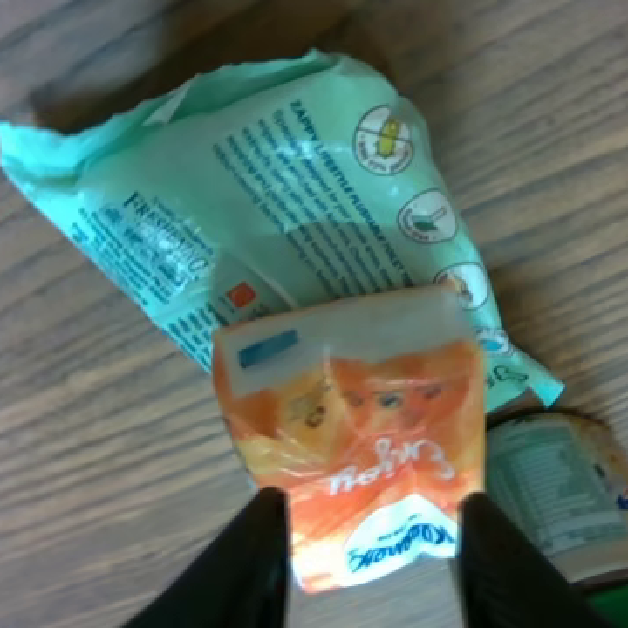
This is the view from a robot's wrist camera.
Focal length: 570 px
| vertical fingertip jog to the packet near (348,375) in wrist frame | 1.5 centimeters up |
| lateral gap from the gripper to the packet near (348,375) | 0.6 centimeters to the left |
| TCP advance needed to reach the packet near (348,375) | 2.2 centimeters |
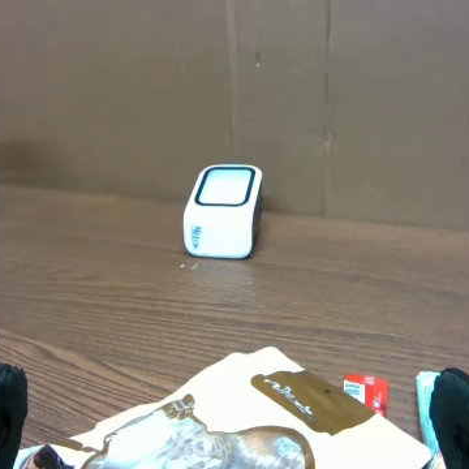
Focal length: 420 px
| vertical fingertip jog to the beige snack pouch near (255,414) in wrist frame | 15.8 centimeters down |
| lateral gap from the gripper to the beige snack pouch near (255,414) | 1.6 centimeters to the right |
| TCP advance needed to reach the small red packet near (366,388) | 17.6 centimeters |
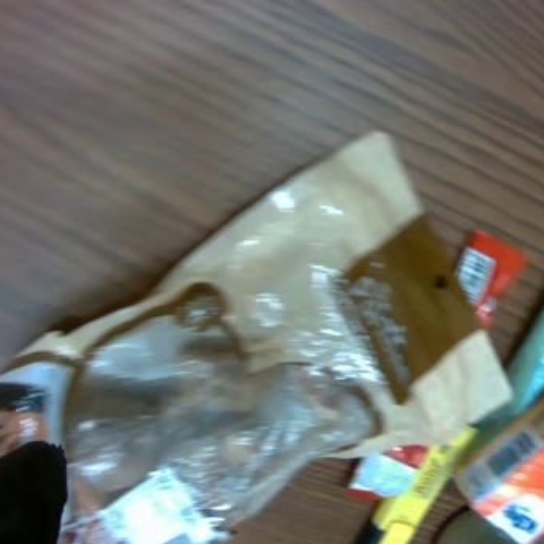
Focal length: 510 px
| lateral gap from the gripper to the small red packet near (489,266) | 8.6 centimeters to the right |
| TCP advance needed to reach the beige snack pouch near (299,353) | 12.2 centimeters |
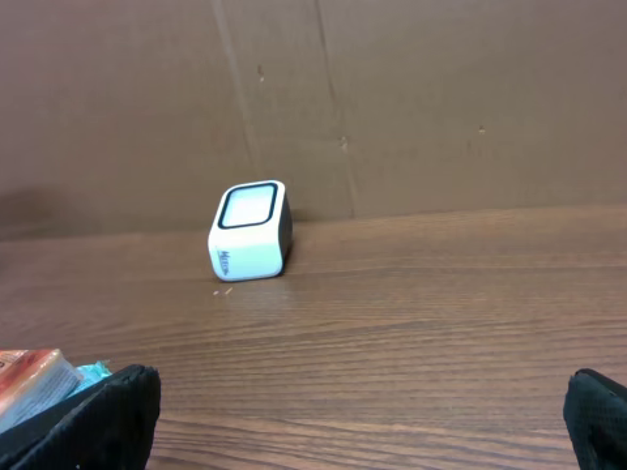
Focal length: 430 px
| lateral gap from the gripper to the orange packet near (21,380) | 16.5 centimeters to the left |
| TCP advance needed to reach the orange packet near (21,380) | 8.1 centimeters |
